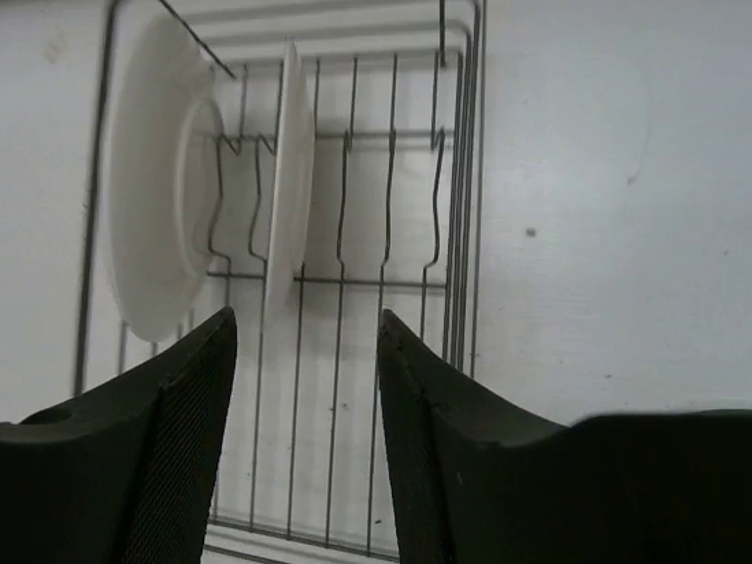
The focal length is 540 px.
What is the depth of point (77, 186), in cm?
49.8
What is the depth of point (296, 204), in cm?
30.3
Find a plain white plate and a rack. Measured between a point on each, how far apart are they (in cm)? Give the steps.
Plain white plate: pixel (159, 178), depth ≈ 29.0 cm
Rack: pixel (391, 56), depth ≈ 41.8 cm
Gap across the image ≈ 18.2 cm
Depth gap = 41.8 − 29.0 = 12.8 cm
Distance = √(gap across the image² + depth gap²) = √(18.2² + 12.8²) = 22.3 cm
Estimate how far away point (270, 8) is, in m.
0.45
